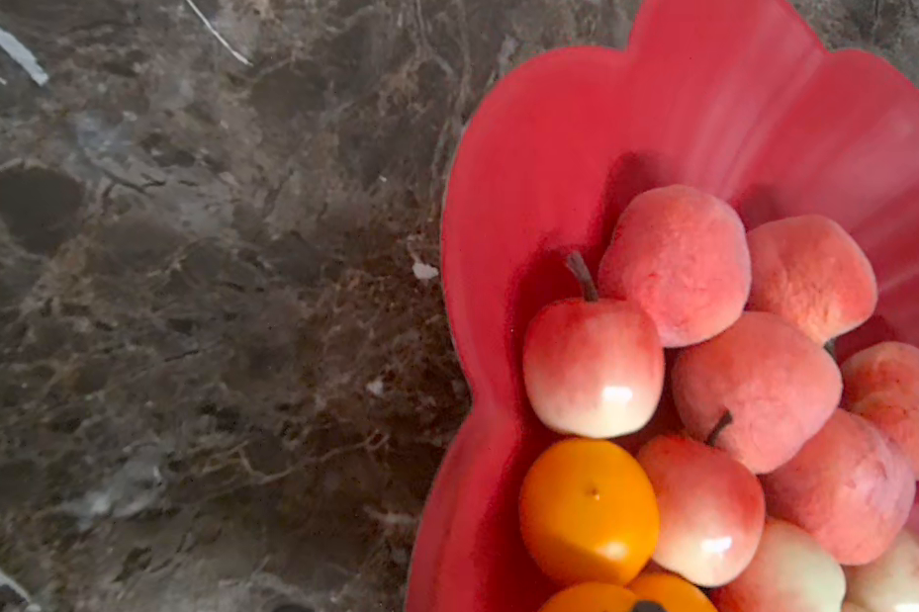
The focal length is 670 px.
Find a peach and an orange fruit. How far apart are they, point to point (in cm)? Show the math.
Peach: at (674, 264), depth: about 17.0 cm
Orange fruit: at (588, 499), depth: about 14.6 cm
Difference in the image plane: about 5.5 cm
Depth difference = 17.0 - 14.6 = 2.4 cm
Distance = sqrt(difference in the image plane^2 + depth difference^2) = sqrt(5.5^2 + 2.4^2) = 6.0 cm
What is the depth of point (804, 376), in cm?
17.9
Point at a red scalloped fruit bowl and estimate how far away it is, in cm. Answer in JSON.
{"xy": [726, 104], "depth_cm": 19.7}
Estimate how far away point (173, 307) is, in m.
0.142
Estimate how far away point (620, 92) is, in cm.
17.3
